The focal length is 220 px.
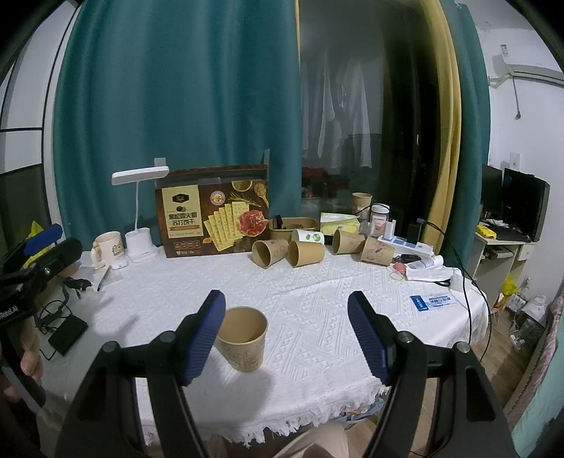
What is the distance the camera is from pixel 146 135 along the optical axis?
548mm

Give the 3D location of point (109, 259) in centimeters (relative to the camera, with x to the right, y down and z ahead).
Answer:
(-57.8, 6.2, 53.0)

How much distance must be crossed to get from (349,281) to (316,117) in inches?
43.09

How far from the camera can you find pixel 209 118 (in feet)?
1.970

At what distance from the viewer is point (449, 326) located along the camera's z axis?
1.171 feet

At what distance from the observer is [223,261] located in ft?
2.068

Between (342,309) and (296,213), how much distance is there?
1.486 ft

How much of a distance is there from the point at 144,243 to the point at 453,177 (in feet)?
4.429

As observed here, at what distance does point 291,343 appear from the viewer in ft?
1.178

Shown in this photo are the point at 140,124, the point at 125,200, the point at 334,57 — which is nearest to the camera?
the point at 140,124

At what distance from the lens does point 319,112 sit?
1.201 m

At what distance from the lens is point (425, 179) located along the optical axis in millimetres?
1031

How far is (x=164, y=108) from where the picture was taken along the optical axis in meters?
0.529

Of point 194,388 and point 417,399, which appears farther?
point 194,388

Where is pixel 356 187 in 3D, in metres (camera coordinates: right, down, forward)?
(0.481, -0.371, 1.476)

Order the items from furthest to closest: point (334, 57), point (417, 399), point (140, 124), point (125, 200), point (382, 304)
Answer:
point (334, 57)
point (125, 200)
point (140, 124)
point (382, 304)
point (417, 399)

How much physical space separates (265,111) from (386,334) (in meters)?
0.711

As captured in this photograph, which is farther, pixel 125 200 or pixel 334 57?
pixel 334 57

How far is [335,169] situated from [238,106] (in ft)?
2.994

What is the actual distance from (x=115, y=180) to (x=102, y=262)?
12.23 inches

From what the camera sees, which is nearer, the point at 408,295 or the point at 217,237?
the point at 408,295

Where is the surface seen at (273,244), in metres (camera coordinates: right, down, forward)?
(-0.041, 0.013, 0.592)

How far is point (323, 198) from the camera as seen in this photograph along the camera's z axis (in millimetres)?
1298
